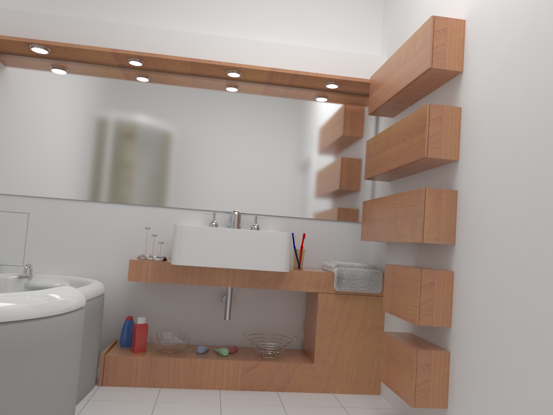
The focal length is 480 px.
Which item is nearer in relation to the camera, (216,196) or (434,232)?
(434,232)

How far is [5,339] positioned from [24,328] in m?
0.06

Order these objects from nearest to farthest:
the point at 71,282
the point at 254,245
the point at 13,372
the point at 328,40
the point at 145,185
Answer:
the point at 13,372, the point at 254,245, the point at 71,282, the point at 145,185, the point at 328,40

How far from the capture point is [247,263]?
103 inches

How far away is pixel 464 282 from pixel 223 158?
68.8 inches

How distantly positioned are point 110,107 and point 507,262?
2.49 m

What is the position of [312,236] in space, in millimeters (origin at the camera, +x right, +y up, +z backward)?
(243, -199, -3237)

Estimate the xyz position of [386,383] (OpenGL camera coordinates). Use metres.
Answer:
(0.54, -0.87, -2.37)

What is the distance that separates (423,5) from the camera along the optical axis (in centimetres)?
270

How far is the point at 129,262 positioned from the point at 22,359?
1.29 meters

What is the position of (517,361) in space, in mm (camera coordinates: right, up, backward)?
(829, -529, -1650)

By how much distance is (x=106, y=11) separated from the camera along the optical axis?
3143 millimetres

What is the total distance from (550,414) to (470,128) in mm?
1153

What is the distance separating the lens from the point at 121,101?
3113 mm

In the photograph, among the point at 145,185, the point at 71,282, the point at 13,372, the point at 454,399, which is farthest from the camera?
the point at 145,185

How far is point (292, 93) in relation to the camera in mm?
3268

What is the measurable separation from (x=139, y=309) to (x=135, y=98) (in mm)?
1366

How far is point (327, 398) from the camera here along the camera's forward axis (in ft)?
8.97

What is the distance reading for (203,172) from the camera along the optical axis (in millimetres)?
3156

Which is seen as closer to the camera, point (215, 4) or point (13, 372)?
point (13, 372)

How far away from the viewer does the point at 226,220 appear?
3.17 metres

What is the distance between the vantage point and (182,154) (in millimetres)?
3145

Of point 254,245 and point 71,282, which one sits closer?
point 254,245
